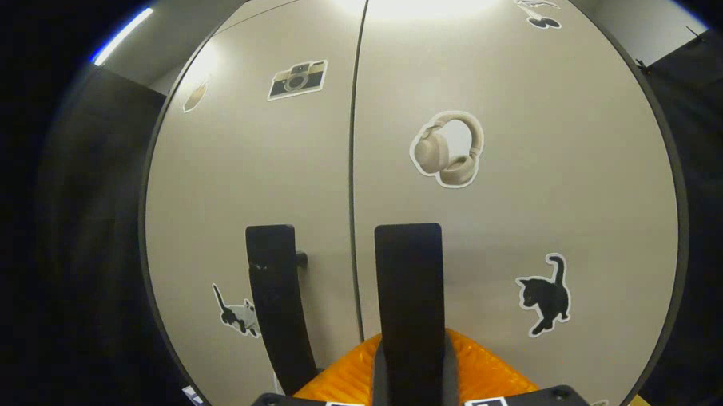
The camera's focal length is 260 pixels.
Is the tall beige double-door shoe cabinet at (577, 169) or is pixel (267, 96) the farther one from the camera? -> Pixel (267, 96)
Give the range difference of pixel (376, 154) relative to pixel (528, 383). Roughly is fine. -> 0.10 m
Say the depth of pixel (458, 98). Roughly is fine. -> 0.15 m
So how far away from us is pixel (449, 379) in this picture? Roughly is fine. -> 0.07 m
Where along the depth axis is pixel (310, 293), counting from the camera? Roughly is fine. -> 0.15 m
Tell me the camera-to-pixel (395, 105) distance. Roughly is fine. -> 0.16 m
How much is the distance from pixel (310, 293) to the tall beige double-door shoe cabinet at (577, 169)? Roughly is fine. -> 0.20 m
